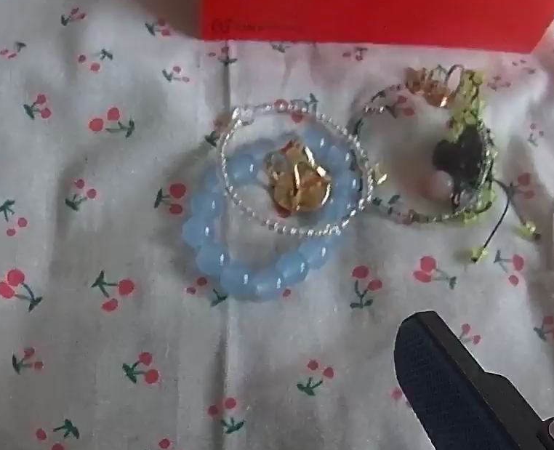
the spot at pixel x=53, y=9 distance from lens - 21.6 cm.
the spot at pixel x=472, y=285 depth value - 20.5 cm.
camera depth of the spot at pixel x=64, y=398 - 16.6 cm.
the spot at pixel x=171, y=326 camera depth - 18.1 cm.
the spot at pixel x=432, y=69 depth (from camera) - 24.3 cm.
